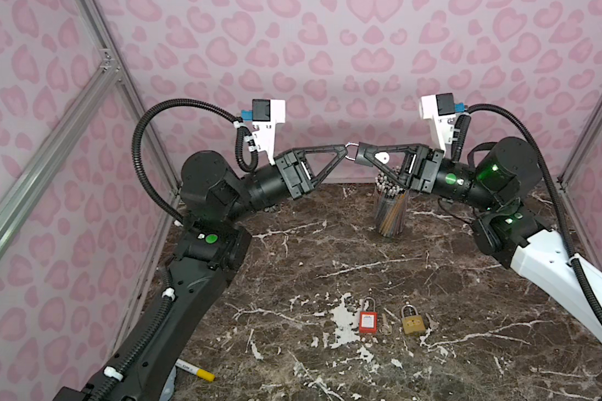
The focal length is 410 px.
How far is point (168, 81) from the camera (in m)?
1.01
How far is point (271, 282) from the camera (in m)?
1.01
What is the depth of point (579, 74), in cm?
101.3
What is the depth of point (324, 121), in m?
1.11
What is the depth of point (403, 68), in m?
0.99
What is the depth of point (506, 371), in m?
0.87
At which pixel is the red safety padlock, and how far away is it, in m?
(369, 322), 0.925 m
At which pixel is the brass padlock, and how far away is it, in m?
(413, 323), 0.929 m
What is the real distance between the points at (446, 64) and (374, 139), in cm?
27.6
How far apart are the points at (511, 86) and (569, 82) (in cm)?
14.2
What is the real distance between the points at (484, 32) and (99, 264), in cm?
101.5
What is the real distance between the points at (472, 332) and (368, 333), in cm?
23.5
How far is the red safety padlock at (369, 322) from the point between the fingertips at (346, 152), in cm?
46.6
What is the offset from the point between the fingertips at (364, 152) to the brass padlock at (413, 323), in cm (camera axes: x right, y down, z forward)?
12.3, 33.5, 33.0
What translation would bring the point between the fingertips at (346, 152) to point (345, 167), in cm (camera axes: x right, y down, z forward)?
-0.2, 2.1, 0.3
